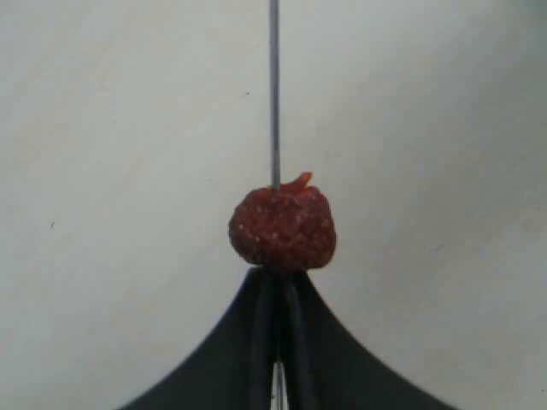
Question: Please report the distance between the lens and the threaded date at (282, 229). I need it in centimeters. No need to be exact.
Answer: 10

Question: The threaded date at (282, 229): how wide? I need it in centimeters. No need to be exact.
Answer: 3

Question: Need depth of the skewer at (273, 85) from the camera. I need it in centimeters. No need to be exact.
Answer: 24

